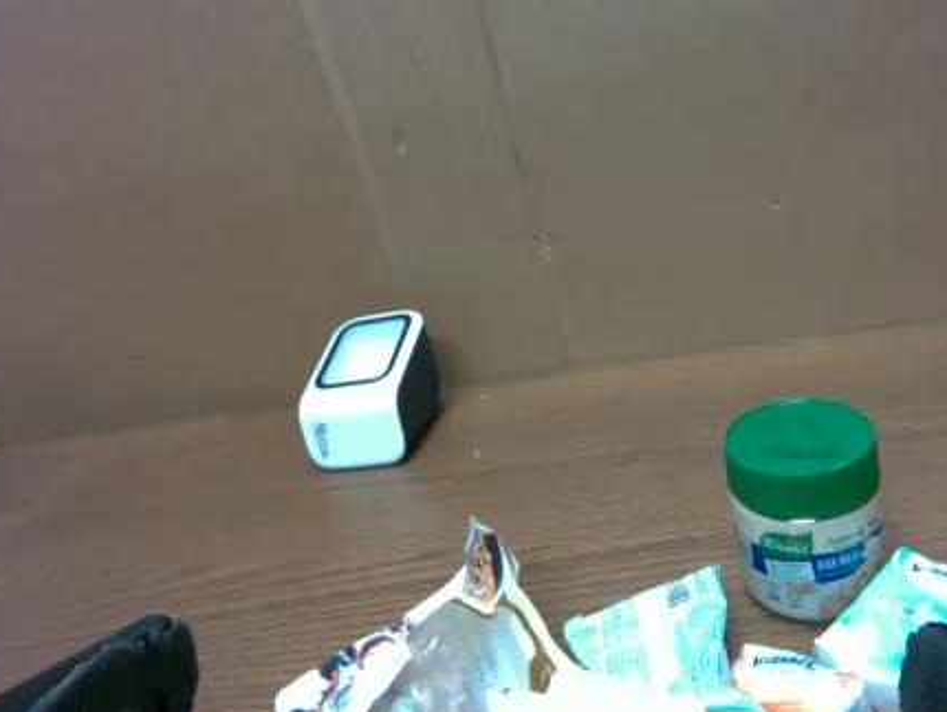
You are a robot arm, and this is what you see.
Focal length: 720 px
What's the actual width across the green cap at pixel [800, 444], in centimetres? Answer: 6 centimetres.
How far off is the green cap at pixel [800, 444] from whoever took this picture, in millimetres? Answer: 315 millimetres.
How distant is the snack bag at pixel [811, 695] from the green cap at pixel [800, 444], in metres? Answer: 0.10 metres.
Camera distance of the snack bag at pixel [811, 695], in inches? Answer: 10 inches.
